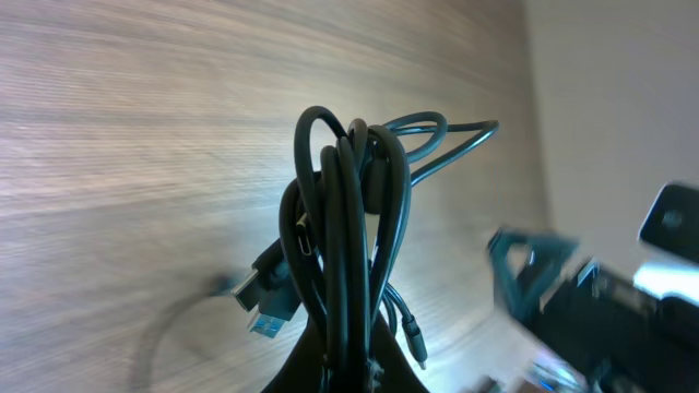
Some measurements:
I need the actual distance from the spot at <568, 222> to the spot at <555, 132>, not the on-screen one. Use inches. -> Around 8 inches, point to point.
The spot at <169, 346> vs the spot at <555, 132>: is the first one farther from the camera? Answer yes or no. -> No
The spot at <379, 149> and the spot at <44, 102>: which is further from the camera? -> I think the spot at <44, 102>.
What distance separates the spot at <583, 249> from the spot at <186, 36> in inches? -> Around 34 inches, point to point.
In this picture, how far from the camera is the spot at <583, 249> in inches? -> The spot at <583, 249> sits about 31 inches away.
distance from camera to the spot at <186, 36> in inches? -> Around 11 inches.
Guess how far the spot at <568, 222> is from the lens. Use inches. -> It's about 32 inches away.
Using depth, how far is the spot at <169, 346> from the spot at <379, 149> in inches? -> Roughly 9 inches.
